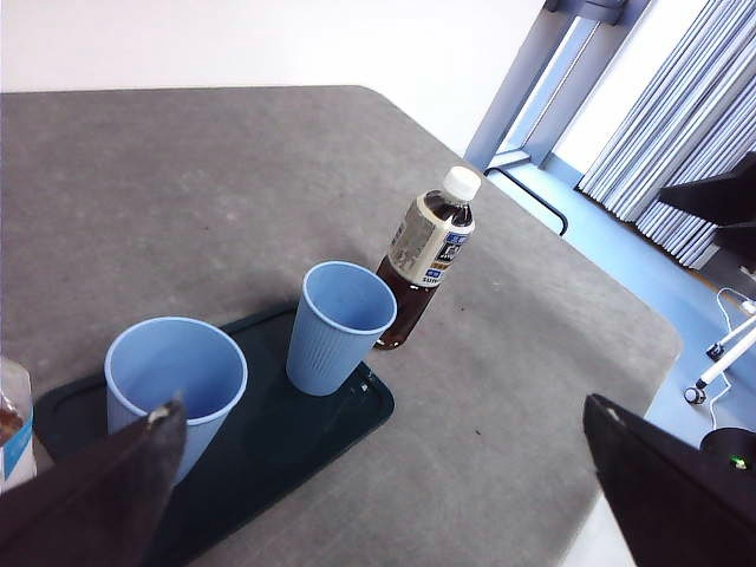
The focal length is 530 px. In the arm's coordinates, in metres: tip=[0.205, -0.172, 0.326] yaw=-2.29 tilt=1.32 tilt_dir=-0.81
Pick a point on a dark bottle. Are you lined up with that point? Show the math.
Dark bottle: at (425, 253)
Where the gripper would land if lowered vertically: below the image
Offset right in the image ≈ 0.095 m
Offset up in the image ≈ 0.349 m
Image right, in the arm's axes = (cos(yaw), sin(yaw)) = (cos(-2.29), sin(-2.29)) = (-0.659, -0.752)
Image up, in the arm's axes = (-sin(yaw), cos(yaw)) = (0.752, -0.659)
Move = offset right * image right + offset up * image up = 0.095 * (-0.659, -0.752) + 0.349 * (0.752, -0.659) = (0.200, -0.301) m
Goal = tip + move = (0.205, -0.172) + (0.200, -0.301) = (0.405, -0.473) m
Distance to move = sqrt(0.200^2 + (-0.301)^2) = 0.361 m
Lined up (within 0.02 m)? 0.361 >= 0.02, so no
